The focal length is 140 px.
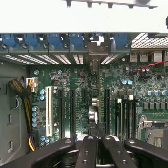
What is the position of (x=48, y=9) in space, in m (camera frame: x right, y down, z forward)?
(-0.025, -0.052, 0.096)

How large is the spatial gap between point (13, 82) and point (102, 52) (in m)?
0.121

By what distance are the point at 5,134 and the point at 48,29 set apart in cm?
15.6

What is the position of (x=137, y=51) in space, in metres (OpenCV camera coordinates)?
(0.086, -0.053, 0.220)

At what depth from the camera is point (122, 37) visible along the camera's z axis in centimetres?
12.2

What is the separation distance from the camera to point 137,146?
0.094 metres

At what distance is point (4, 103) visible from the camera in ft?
0.587

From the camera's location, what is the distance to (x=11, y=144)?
0.634 ft

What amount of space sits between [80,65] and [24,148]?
16.9cm

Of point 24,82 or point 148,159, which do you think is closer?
point 148,159

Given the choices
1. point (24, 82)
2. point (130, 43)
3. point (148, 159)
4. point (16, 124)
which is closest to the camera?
point (148, 159)

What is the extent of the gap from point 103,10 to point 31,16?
1.96 inches

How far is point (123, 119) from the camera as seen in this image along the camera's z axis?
0.244 m

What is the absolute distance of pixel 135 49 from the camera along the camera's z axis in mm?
209

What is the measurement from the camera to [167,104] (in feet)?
0.781

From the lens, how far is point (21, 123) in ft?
0.741

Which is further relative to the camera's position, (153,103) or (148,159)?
(153,103)
